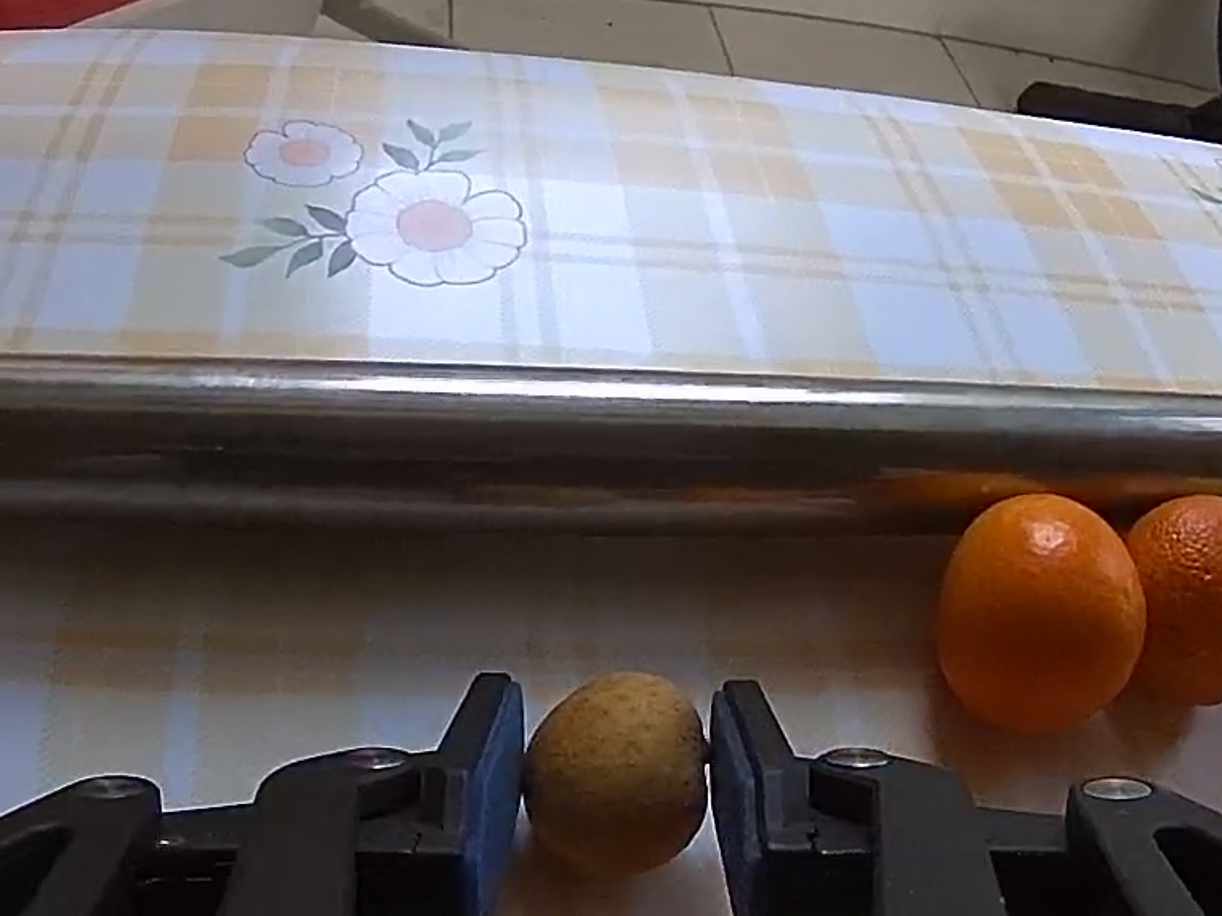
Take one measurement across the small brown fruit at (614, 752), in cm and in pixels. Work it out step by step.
Real size ≈ 2.6 cm
Edges: (614, 673), (614, 878)
Size in the image = 878 − 673 = 205 px
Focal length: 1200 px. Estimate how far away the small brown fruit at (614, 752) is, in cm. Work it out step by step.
Distance = focal length × real size ÷ size in the image = 1200 × 2.6 ÷ 205 = 15.2 cm
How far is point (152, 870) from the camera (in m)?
0.090
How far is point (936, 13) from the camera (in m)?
1.389
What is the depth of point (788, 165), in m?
0.299
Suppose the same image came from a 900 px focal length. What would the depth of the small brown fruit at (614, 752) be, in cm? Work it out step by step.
Distance = focal length × real size ÷ size in the image = 900 × 2.6 ÷ 205 = 11.4 cm
